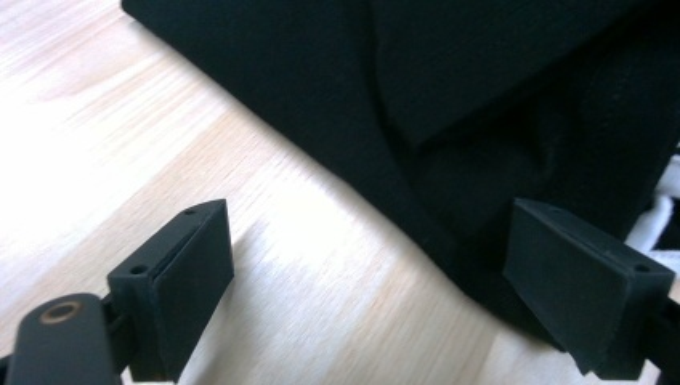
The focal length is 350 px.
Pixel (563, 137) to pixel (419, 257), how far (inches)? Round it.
Somewhere around 2 inches.
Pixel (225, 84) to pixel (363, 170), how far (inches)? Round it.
Somewhere around 3 inches.
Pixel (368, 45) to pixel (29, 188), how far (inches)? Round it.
Somewhere around 5 inches.
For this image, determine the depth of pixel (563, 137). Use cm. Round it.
About 10 centimetres.
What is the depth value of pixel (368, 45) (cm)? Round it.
About 13 centimetres.
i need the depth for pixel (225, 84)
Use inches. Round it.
It's roughly 5 inches from the lens.
